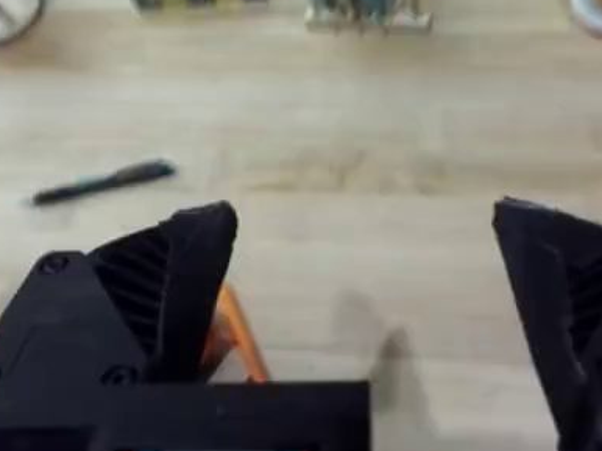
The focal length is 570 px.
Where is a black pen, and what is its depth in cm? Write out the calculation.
Pixel: (144, 172)
Endpoints: (31, 200), (171, 165)
Size in pixels = sqrt((171 - 31)**2 + (200 - 165)**2) = 144 px
Actual size ~ 13.4 cm
Depth = focal length * actual size / size in pixels = 570 * 13.4 / 144 = 53.0 cm
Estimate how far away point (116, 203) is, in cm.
52.0
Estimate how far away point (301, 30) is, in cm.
59.3
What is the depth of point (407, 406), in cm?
41.3
